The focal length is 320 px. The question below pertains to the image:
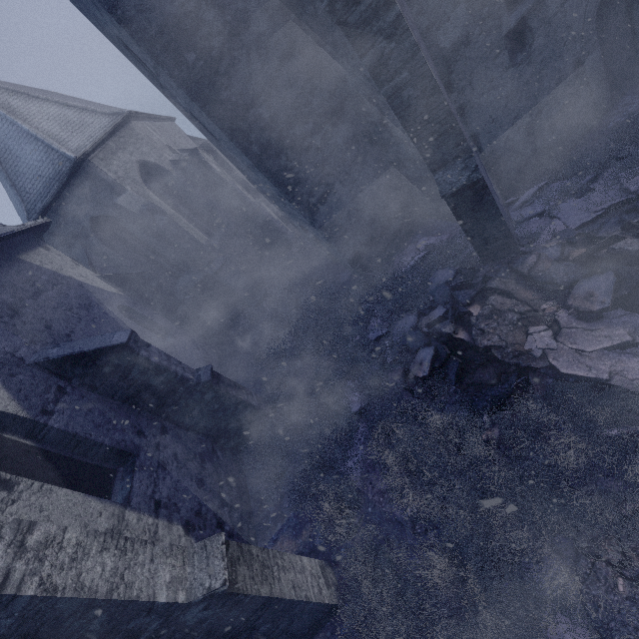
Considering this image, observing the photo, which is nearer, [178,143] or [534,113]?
[534,113]

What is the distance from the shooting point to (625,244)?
13.4ft

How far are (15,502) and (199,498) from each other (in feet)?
9.43

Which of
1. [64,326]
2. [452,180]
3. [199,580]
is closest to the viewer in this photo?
[199,580]

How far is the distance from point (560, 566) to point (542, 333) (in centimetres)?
261

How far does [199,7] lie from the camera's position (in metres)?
5.69

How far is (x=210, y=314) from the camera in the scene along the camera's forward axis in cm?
1358

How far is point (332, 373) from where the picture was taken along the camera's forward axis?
7.20m

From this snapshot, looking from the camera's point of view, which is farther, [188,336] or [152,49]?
[188,336]

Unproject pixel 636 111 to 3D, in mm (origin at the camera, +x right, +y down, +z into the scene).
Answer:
(6066, -3983, 6113)

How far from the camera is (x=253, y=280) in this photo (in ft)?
46.9

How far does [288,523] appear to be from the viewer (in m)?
6.13

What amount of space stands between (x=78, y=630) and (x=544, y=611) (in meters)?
4.45

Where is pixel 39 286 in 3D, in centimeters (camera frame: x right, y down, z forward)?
(-746, -89, 852)

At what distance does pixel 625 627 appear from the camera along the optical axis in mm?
2682

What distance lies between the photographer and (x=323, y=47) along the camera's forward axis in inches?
240

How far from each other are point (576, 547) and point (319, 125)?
8002 mm

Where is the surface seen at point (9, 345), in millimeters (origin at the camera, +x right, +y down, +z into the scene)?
(-5689, 486, 5863)

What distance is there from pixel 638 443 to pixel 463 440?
5.75 ft

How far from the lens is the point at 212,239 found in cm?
1357

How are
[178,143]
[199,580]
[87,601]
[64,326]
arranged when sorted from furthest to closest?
[178,143] > [64,326] > [199,580] > [87,601]

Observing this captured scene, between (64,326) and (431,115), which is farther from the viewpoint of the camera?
(64,326)

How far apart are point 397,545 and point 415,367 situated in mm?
2639
